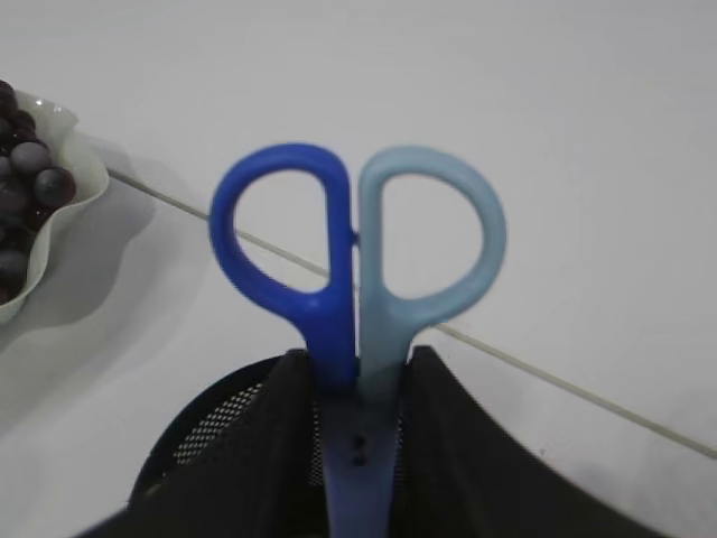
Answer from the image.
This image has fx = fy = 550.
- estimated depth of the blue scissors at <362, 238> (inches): 4.2
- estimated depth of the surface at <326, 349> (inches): 4.3
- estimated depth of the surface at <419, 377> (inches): 4.0
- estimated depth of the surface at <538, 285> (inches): 12.1
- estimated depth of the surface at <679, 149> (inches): 15.5
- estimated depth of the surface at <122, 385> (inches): 10.4
